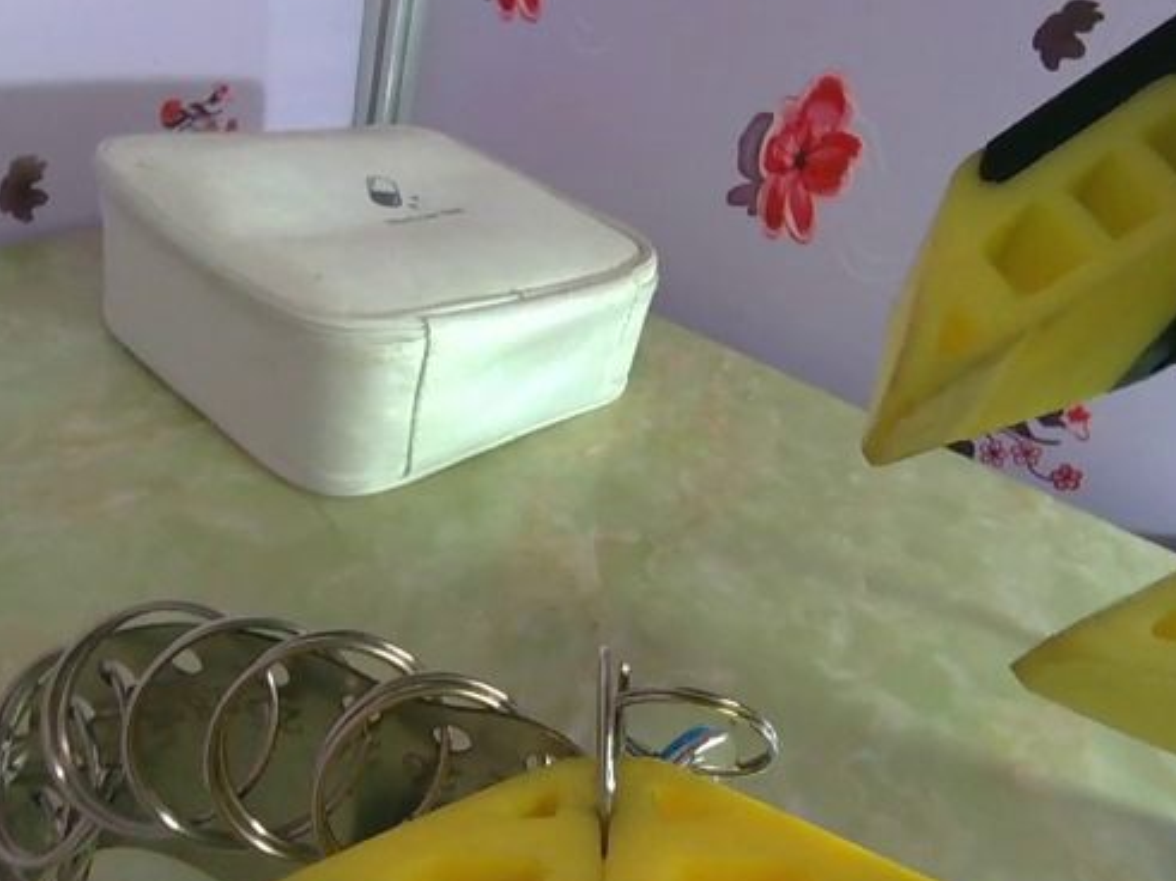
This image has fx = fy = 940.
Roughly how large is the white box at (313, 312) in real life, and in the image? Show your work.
True span ≈ 29.4 cm
Edges: (106, 319), (650, 301)
Apparent span = √((650 − 106)² + (319 − 301)²) = 544 px
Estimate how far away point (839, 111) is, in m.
0.655
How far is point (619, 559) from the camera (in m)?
0.455
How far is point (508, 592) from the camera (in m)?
0.415
